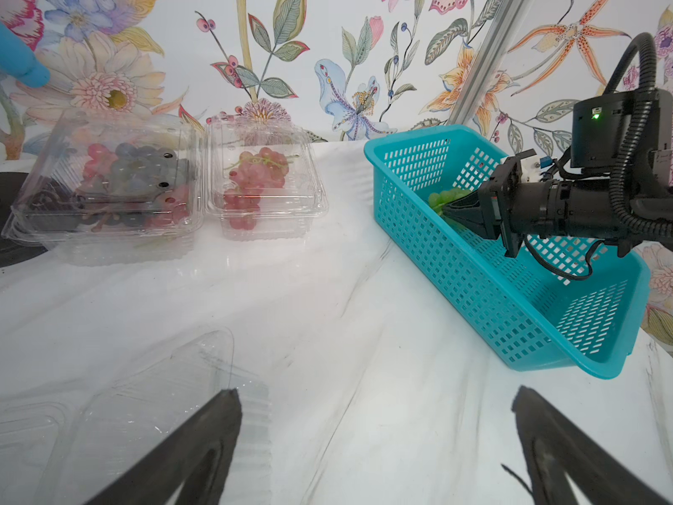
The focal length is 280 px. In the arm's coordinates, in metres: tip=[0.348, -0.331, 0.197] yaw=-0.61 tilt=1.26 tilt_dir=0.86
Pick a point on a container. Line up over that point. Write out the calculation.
Container: pixel (109, 202)
Spot straight below the gripper: (309, 484)
Gap right in the picture ~ -0.209 m
Gap up in the picture ~ 0.166 m
Picture right, in the arm's axes = (cos(yaw), sin(yaw)) = (cos(-0.61), sin(-0.61)) = (0.820, -0.573)
Picture up, in the arm's axes = (-sin(yaw), cos(yaw)) = (0.573, 0.820)
Move = gap right * picture right + gap up * picture up = -0.209 * (0.820, -0.573) + 0.166 * (0.573, 0.820) = (-0.076, 0.256) m
New position = tip + move = (0.348, -0.331) + (-0.076, 0.256) = (0.272, -0.075) m
Length of the move = sqrt((-0.076)**2 + 0.256**2) = 0.267 m
Lined up before moving (within 0.02 m)? 0.267 >= 0.02, so no
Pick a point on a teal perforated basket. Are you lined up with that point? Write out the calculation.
Teal perforated basket: pixel (518, 297)
Spot straight below the gripper: (309, 484)
Gap right in the picture ~ 0.161 m
Gap up in the picture ~ 0.125 m
Picture right, in the arm's axes = (cos(yaw), sin(yaw)) = (cos(-0.61), sin(-0.61)) = (0.820, -0.573)
Picture up, in the arm's axes = (-sin(yaw), cos(yaw)) = (0.573, 0.820)
Move = gap right * picture right + gap up * picture up = 0.161 * (0.820, -0.573) + 0.125 * (0.573, 0.820) = (0.204, 0.010) m
New position = tip + move = (0.348, -0.331) + (0.204, 0.010) = (0.552, -0.321) m
Length of the move = sqrt(0.204**2 + 0.010**2) = 0.204 m
Lined up (within 0.02 m)? 0.204 >= 0.02, so no
